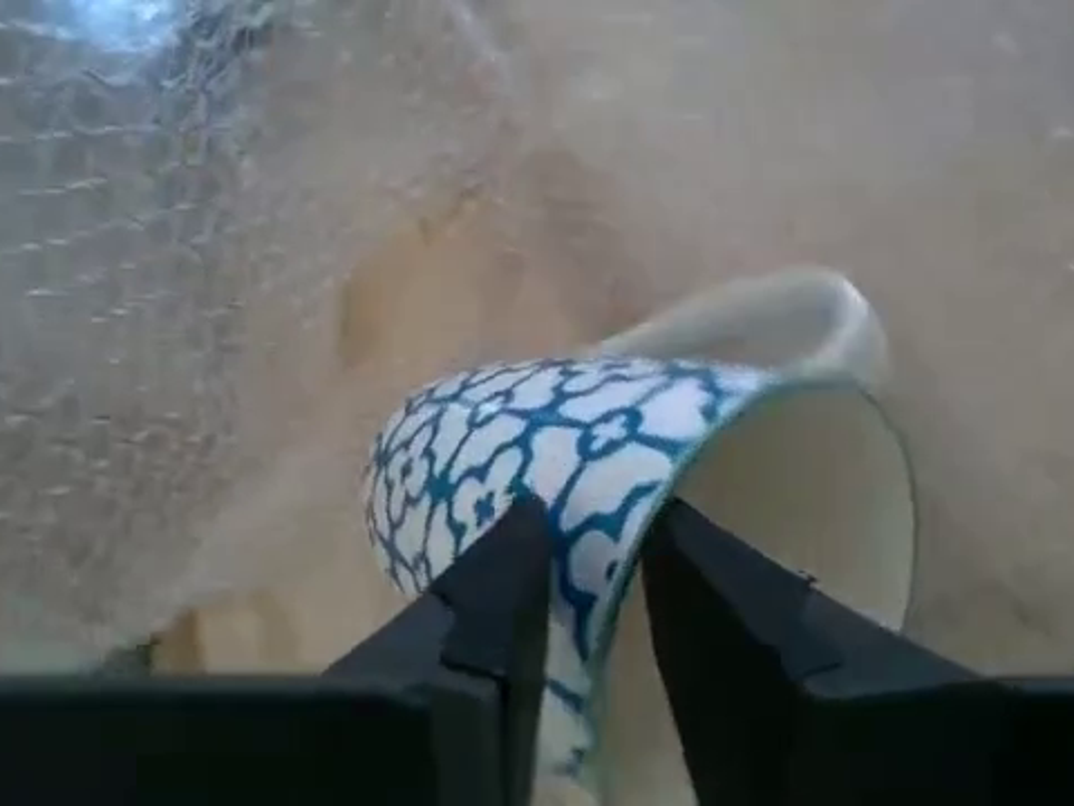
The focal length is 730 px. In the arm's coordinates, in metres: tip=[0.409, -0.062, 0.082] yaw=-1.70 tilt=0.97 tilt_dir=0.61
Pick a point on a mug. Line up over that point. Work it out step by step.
Mug: pixel (596, 484)
Spot straight below the gripper: (816, 566)
Gap right in the picture ≈ 0.012 m (as if seen from straight overhead; perspective puts the point's pixel left of the landing spot)
Gap up in the picture ≈ 0.004 m
Picture right, in the arm's axes = (cos(yaw), sin(yaw)) = (cos(-1.70), sin(-1.70)) = (-0.129, -0.992)
Picture up, in the arm's axes = (-sin(yaw), cos(yaw)) = (0.992, -0.129)
Move = gap right × picture right + gap up × picture up = 0.012 × (-0.129, -0.992) + 0.004 × (0.992, -0.129) = (0.002, -0.012) m
Target = tip + move = (0.409, -0.062) + (0.002, -0.012) = (0.411, -0.074) m
Distance to move = √(0.002² + (-0.012)²) = 0.012 m
Lined up to begin with (within 0.02 m)? 0.012 < 0.02, so yes
